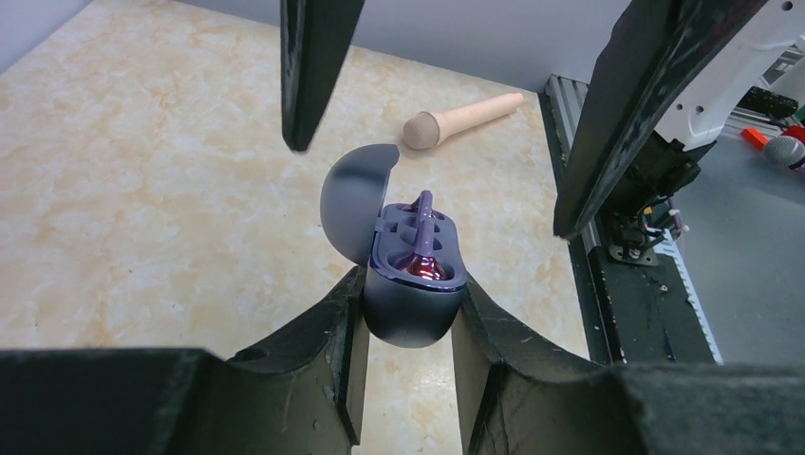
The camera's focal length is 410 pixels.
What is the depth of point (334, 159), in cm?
51.3
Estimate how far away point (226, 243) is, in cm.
41.2
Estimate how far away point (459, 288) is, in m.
0.108
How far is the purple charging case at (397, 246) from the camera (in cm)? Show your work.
Physical span ≈ 5.6 cm
Opposite edges: (353, 150), (440, 337)
Span in pixels = √((440 − 353)² + (337 − 150)²) = 206 px
Depth = focal length × physical span ÷ span in pixels = 410 × 5.6 ÷ 206 = 11.1 cm
